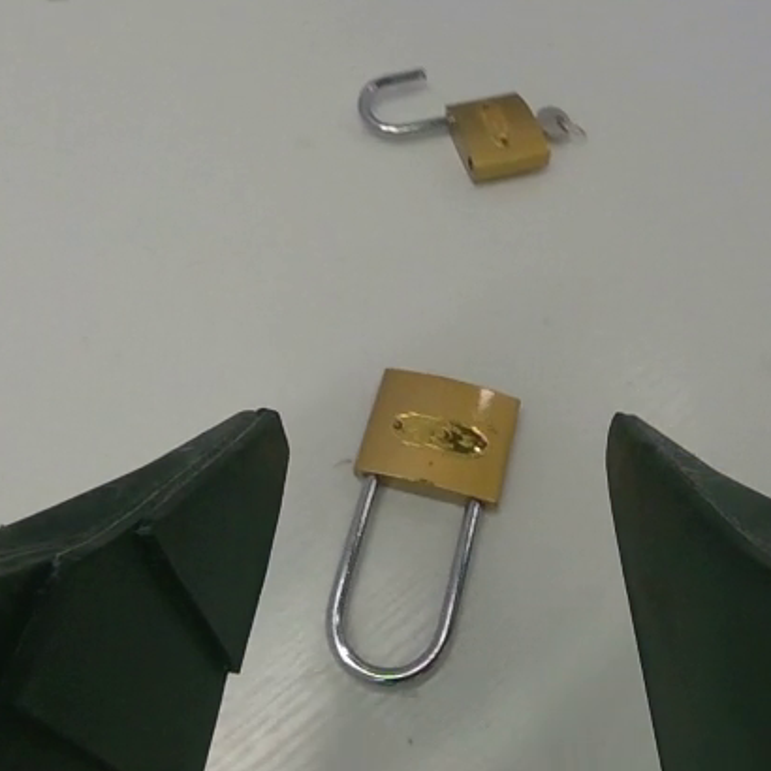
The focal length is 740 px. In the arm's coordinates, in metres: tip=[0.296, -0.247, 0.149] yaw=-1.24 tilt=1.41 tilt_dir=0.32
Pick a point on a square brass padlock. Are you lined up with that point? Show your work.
Square brass padlock: at (439, 431)
Where the gripper would land if lowered vertically: (425, 576)
Error right in the image ≈ 0.003 m
Error up in the image ≈ 0.051 m
Image right, in the arm's axes = (cos(yaw), sin(yaw)) = (cos(-1.24), sin(-1.24)) = (0.325, -0.946)
Image up, in the arm's axes = (-sin(yaw), cos(yaw)) = (0.946, 0.325)
Move = error right · image right + error up · image up = 0.003 · (0.325, -0.946) + 0.051 · (0.946, 0.325) = (0.049, 0.014) m
New position = tip + move = (0.296, -0.247) + (0.049, 0.014) = (0.345, -0.233) m
Distance to move = √(0.049² + 0.014²) = 0.051 m
Lined up (within 0.02 m)? 0.051 ≥ 0.02, so no
